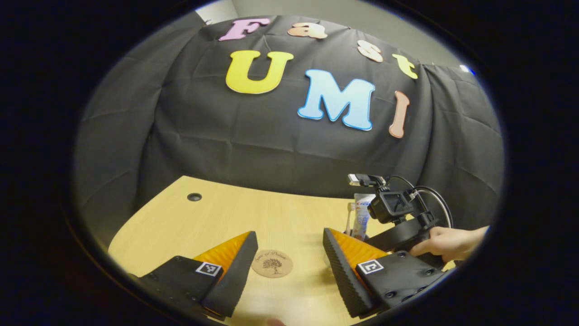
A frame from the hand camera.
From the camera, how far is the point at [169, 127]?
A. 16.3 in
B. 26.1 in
B.
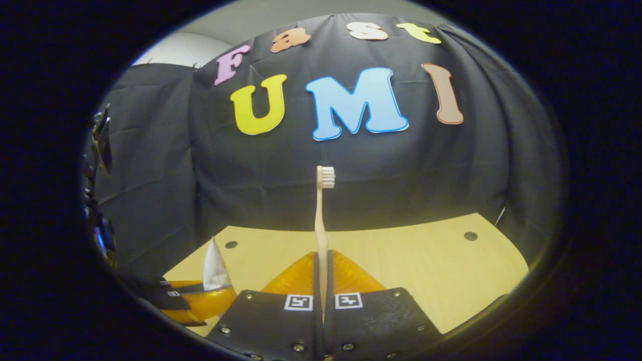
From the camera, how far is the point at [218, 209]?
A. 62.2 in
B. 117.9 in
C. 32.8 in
C.
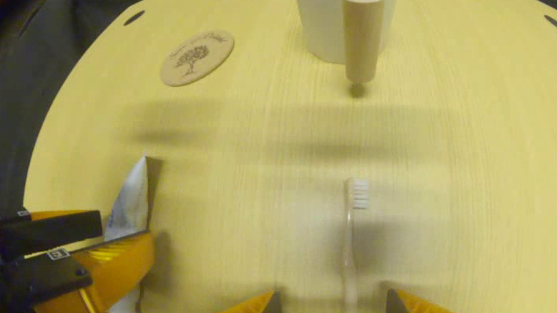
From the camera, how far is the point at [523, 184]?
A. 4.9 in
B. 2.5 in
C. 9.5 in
A.
